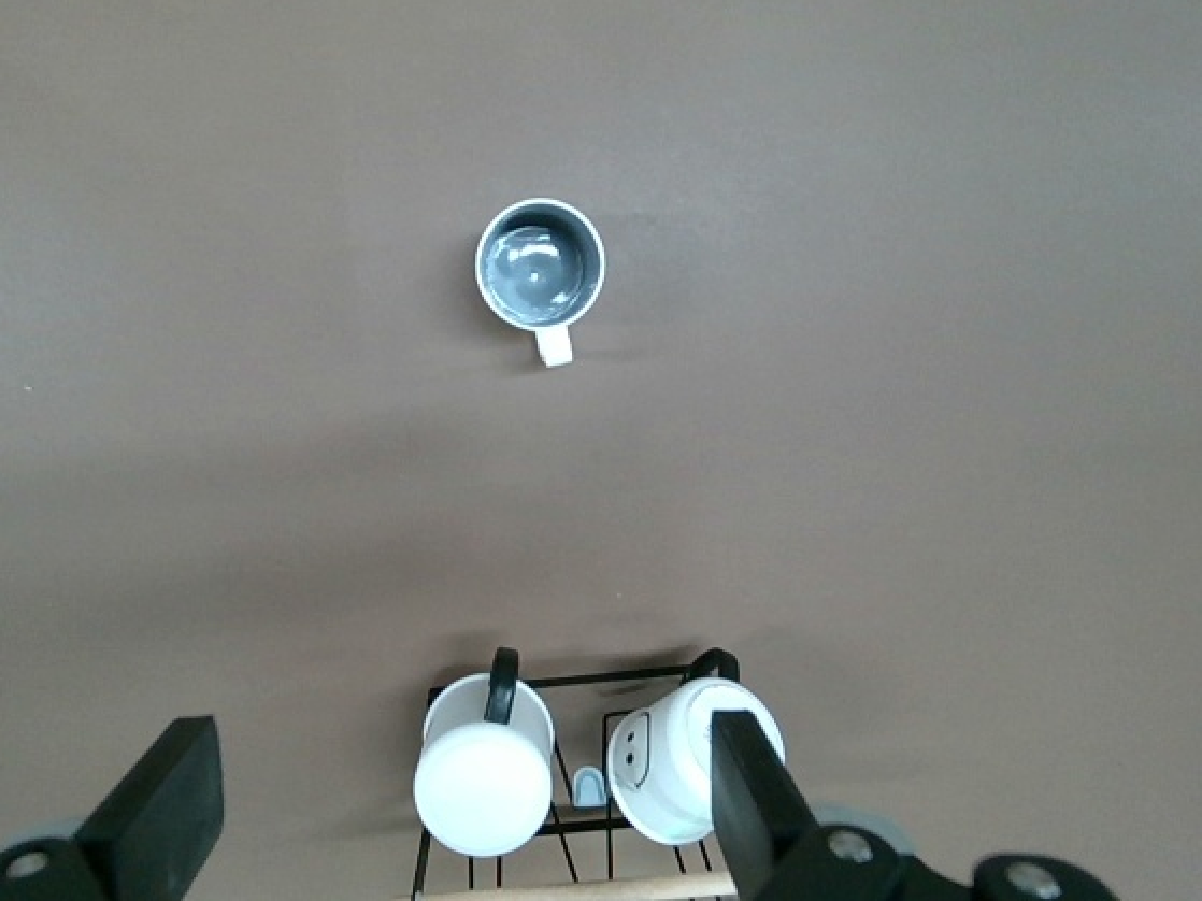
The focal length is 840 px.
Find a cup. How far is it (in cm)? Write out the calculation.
Pixel: (484, 788)
Endpoints: (480, 857), (487, 674)
Span in the image = √((487 − 480)² + (857 − 674)²) = 183 px
True span ≈ 11.6 cm
Depth = focal length × true span / span in the image = 840 × 11.6 / 183 = 53.2 cm
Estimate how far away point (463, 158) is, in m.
0.608
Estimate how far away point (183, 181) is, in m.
0.608
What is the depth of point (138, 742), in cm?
67.0
